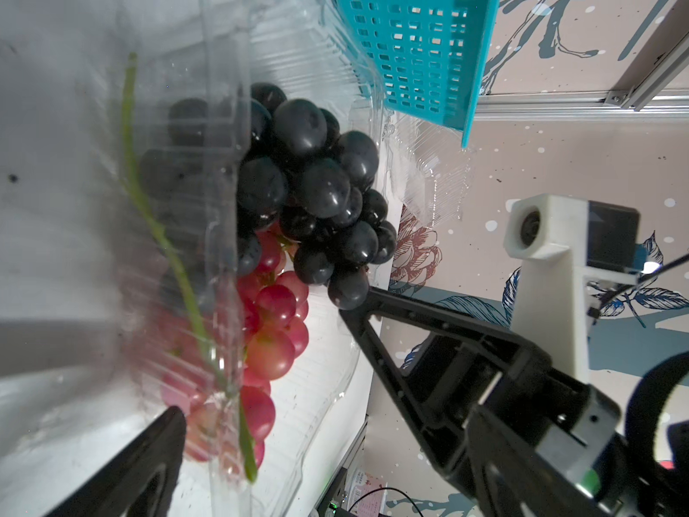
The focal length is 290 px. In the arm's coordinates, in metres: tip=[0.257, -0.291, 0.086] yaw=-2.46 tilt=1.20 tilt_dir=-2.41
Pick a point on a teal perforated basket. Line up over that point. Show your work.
Teal perforated basket: at (424, 40)
Where the gripper would land: (163, 358)
Offset right in the picture ~ 0.184 m
Offset up in the picture ~ 0.128 m
Picture right, in the arm's axes = (cos(yaw), sin(yaw)) = (cos(-2.46), sin(-2.46)) = (-0.777, -0.630)
Picture up, in the arm's axes = (-sin(yaw), cos(yaw)) = (0.630, -0.777)
Move = offset right * picture right + offset up * picture up = 0.184 * (-0.777, -0.630) + 0.128 * (0.630, -0.777) = (-0.062, -0.215) m
Goal = tip + move = (0.257, -0.291) + (-0.062, -0.215) = (0.195, -0.506) m
Length of the move = sqrt((-0.062)**2 + (-0.215)**2) = 0.224 m
Lined up before moving (within 0.02 m)? 0.224 >= 0.02, so no
